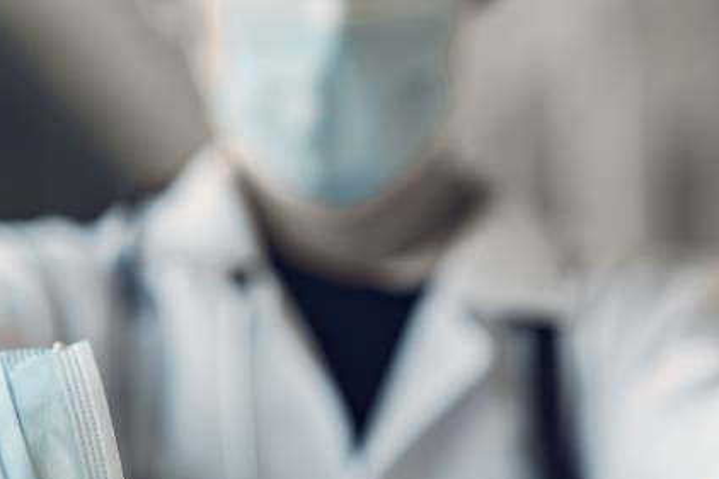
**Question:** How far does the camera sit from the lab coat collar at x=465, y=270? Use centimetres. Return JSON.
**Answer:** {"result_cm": 115.6}

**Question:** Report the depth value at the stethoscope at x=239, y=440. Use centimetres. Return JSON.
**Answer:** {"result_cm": 110.6}

